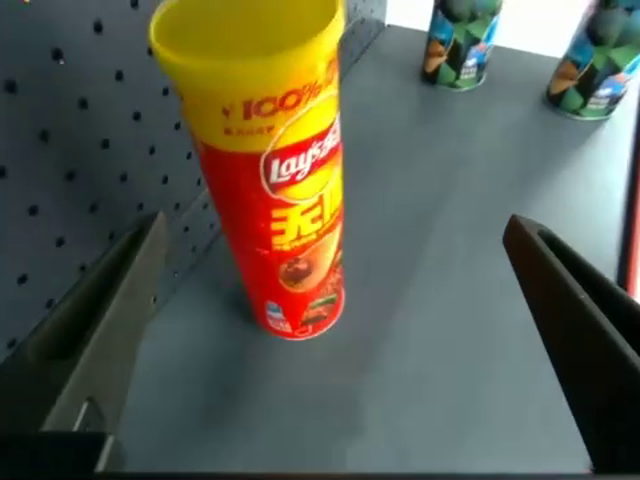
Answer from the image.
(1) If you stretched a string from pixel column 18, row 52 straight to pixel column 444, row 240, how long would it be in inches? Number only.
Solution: 11.4
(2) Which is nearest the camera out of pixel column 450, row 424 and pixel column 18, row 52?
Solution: pixel column 18, row 52
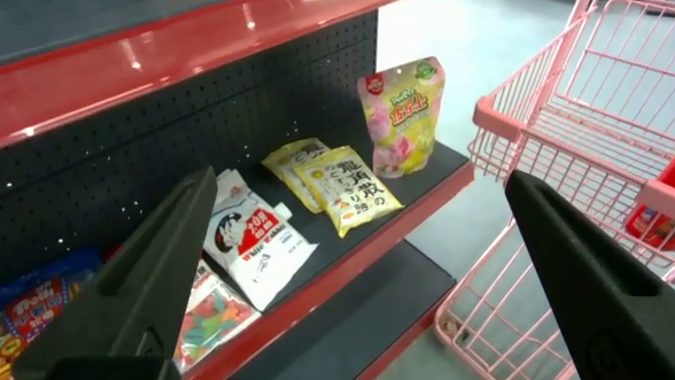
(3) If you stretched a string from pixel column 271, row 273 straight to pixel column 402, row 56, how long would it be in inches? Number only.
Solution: 81.4
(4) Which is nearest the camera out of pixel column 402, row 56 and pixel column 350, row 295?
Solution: pixel column 350, row 295
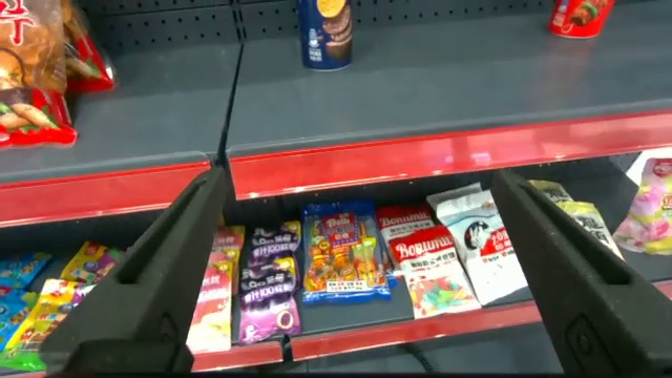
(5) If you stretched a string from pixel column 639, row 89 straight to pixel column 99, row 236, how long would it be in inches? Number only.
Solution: 39.2
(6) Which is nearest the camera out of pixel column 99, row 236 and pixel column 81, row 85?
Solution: pixel column 81, row 85
